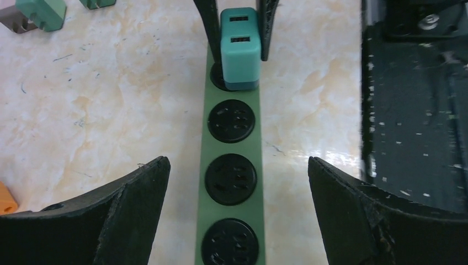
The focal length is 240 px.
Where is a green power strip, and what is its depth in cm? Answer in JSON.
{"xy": [231, 237], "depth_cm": 14.7}
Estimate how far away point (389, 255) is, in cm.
7.1
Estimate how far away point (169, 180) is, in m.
0.205
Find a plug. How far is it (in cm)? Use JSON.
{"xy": [241, 44], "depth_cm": 15.0}
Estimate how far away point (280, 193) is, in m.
0.188
